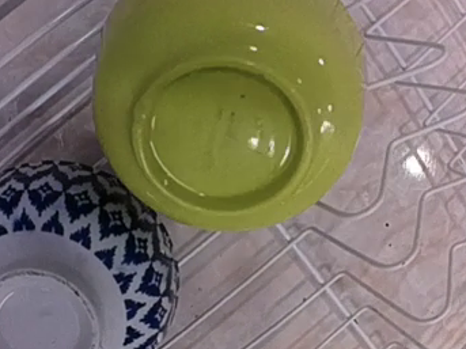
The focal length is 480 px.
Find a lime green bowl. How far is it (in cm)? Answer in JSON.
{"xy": [228, 79], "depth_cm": 14.4}
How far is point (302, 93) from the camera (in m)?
0.146
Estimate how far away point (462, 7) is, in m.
0.280
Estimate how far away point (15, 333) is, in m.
0.162
